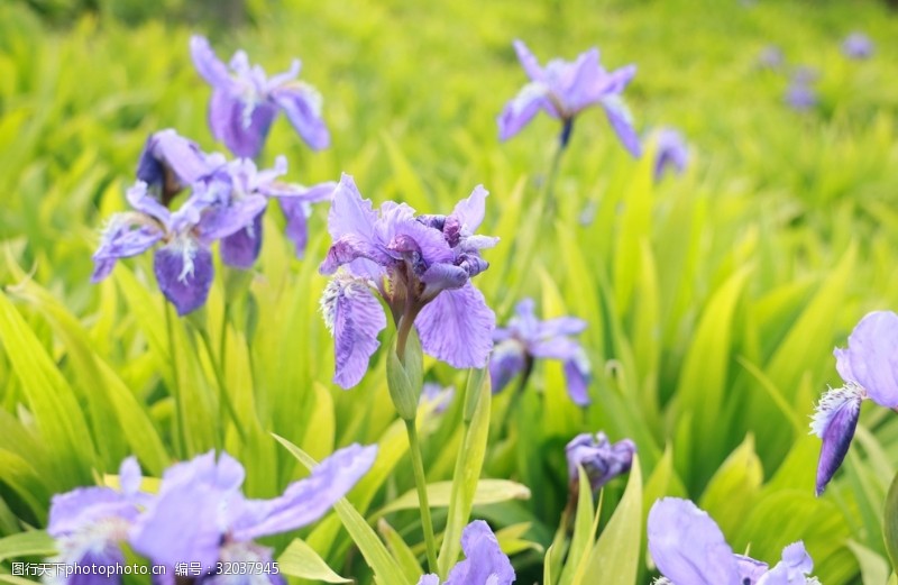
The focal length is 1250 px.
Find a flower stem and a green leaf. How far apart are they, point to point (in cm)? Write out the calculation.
Flower stem: pixel (422, 494), depth ≈ 51.2 cm
Green leaf: pixel (467, 474), depth ≈ 56.1 cm
Gap in the image plane ≈ 1.9 cm
Depth gap = 56.1 - 51.2 = 4.9 cm
Distance = sqrt(gap in the image plane^2 + depth gap^2) = sqrt(1.9^2 + 4.9^2) = 5.3 cm
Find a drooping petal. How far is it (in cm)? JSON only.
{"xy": [305, 495], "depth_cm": 42.3}
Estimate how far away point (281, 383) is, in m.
0.730
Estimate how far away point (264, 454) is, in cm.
65.9
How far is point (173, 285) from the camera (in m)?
0.593
